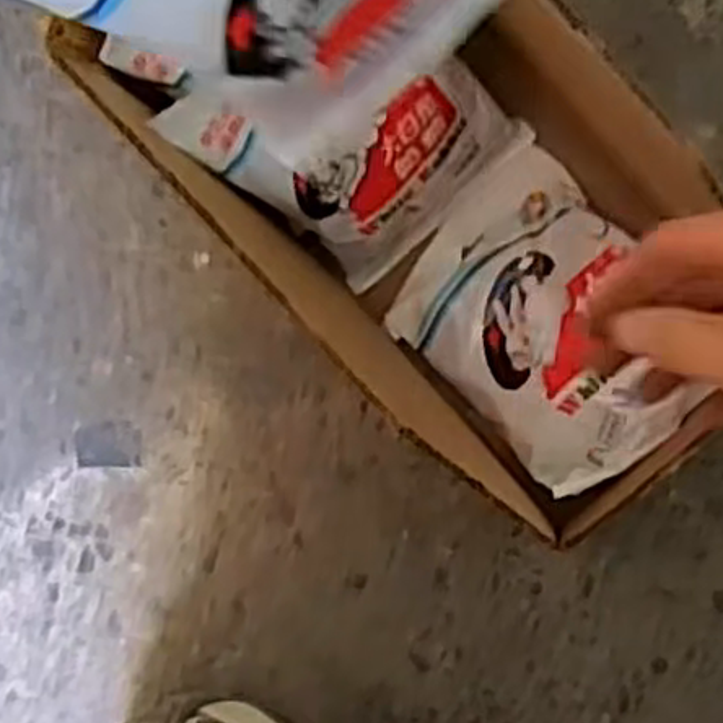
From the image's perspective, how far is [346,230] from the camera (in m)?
0.540

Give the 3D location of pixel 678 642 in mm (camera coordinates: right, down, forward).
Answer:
(164, 145, 569)

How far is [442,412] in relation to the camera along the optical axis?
1.866ft

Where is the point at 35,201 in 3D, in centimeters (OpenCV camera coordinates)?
(-17.9, -8.8, 64.1)

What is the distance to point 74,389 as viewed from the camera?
62.6 centimetres

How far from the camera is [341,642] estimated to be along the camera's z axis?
601 mm

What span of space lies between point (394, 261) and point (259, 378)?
0.098m

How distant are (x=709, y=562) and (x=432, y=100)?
270 mm

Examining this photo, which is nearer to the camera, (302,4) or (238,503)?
(302,4)

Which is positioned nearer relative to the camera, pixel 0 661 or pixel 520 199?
pixel 520 199

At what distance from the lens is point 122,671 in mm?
623

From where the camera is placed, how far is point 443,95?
52.9 cm

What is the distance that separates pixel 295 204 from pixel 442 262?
92 millimetres

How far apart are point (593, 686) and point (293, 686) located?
0.524 ft

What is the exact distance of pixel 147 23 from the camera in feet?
0.733

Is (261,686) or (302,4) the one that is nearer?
(302,4)

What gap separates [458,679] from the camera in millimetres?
590

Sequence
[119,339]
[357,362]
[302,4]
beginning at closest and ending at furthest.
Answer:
[302,4]
[357,362]
[119,339]

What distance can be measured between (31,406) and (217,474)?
0.369ft

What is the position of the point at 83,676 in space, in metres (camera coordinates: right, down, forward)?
(-0.154, 0.175, 0.628)

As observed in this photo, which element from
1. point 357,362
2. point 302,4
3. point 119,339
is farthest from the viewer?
point 119,339

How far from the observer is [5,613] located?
637 mm

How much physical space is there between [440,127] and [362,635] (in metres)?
0.266
